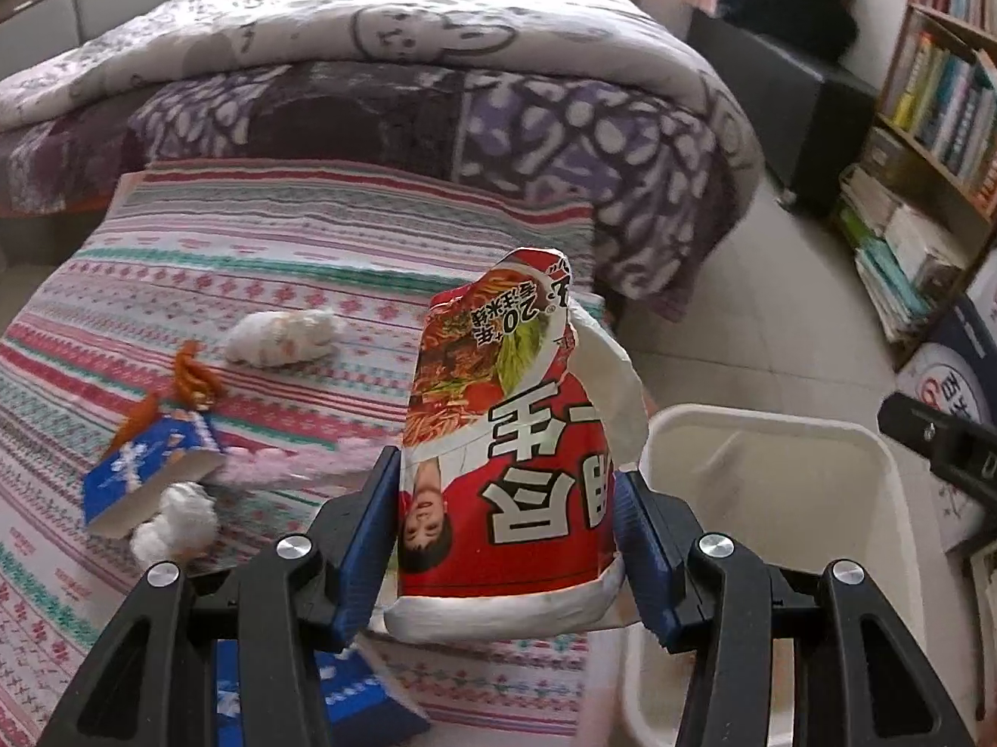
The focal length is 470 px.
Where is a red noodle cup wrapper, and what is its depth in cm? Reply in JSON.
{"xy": [508, 448], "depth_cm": 9.5}
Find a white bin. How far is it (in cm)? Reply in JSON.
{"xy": [886, 486], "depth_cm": 25.4}
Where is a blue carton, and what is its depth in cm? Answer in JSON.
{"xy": [145, 470], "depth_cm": 19.4}
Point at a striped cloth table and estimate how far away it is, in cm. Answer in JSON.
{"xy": [137, 312], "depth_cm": 30.7}
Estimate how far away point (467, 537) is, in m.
0.09
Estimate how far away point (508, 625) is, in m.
0.08
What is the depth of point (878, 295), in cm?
69.9
